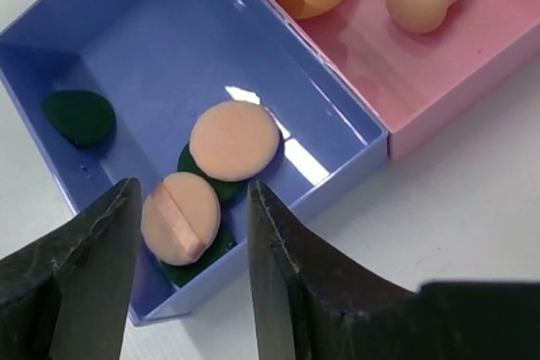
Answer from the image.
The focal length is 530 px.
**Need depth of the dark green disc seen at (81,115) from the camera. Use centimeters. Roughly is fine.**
38 cm

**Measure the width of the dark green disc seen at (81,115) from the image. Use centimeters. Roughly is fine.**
5 cm

